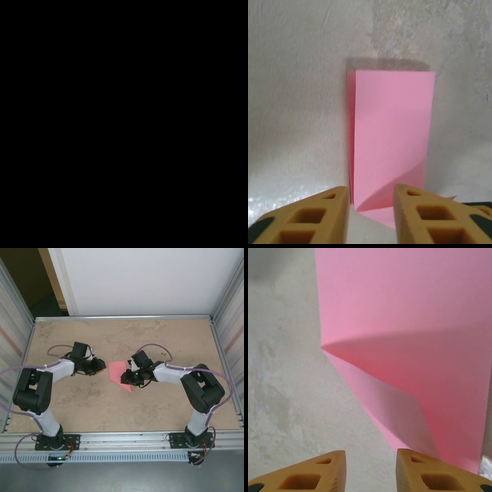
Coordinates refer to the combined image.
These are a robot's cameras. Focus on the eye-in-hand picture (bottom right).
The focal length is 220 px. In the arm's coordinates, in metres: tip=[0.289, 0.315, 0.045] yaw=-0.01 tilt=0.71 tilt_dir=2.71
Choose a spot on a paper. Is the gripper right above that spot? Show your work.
Paper: pixel (416, 331)
Spot straight below the gripper: (410, 432)
Gap right in the image ≈ 0.002 m
Gap up in the image ≈ 0.053 m
Image right, in the arm's axes = (cos(yaw), sin(yaw)) = (cos(-0.01), sin(-0.01)) = (1.000, -0.010)
Image up, in the arm's axes = (-sin(yaw), cos(yaw)) = (0.010, 1.000)
Move = gap right · image right + gap up · image up = 0.002 · (1.000, -0.010) + 0.053 · (0.010, 1.000) = (0.003, 0.053) m
Target = tip + move = (0.289, 0.315) + (0.003, 0.053) = (0.292, 0.368) m
Distance to move = √(0.003² + 0.053²) = 0.053 m
Lined up (within 0.02 m)? 0.053 ≥ 0.02, so no
